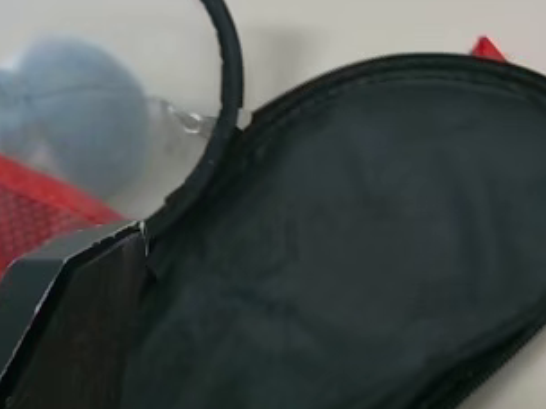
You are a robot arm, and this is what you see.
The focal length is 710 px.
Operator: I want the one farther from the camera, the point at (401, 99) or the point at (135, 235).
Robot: Probably the point at (401, 99).
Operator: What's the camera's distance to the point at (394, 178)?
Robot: Estimated at 272 mm.
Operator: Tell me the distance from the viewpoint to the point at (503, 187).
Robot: About 253 mm.
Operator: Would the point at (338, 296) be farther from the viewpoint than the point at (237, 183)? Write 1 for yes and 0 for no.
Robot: 0
